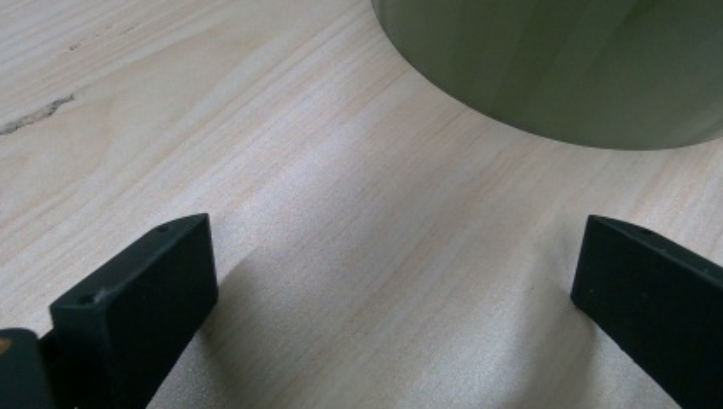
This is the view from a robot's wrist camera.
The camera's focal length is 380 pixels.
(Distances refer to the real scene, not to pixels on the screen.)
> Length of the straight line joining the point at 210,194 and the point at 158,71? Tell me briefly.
About 5.7 centimeters.
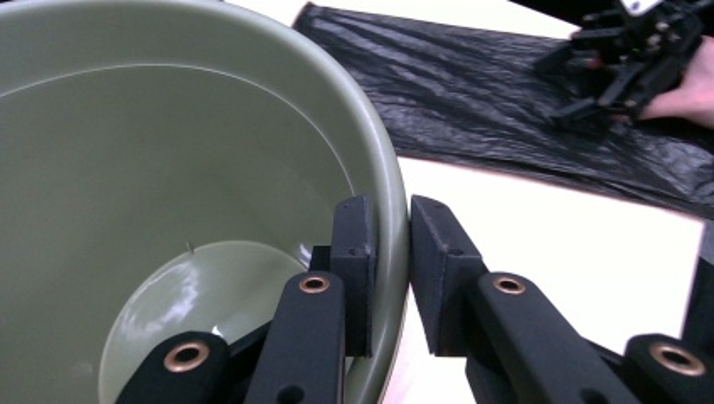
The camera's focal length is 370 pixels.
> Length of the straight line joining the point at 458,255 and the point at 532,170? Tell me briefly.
About 31.8 centimeters.
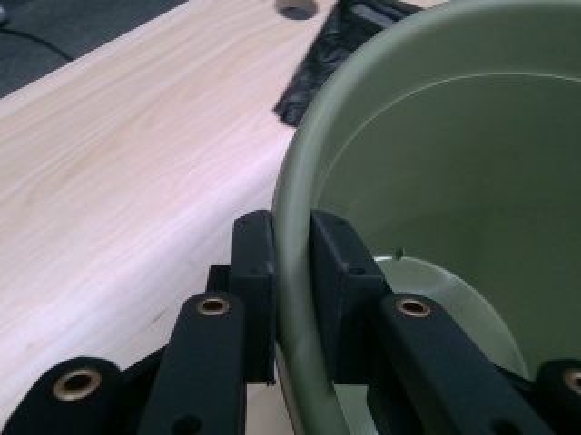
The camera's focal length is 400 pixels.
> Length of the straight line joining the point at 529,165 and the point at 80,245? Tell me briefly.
About 29.3 centimeters.
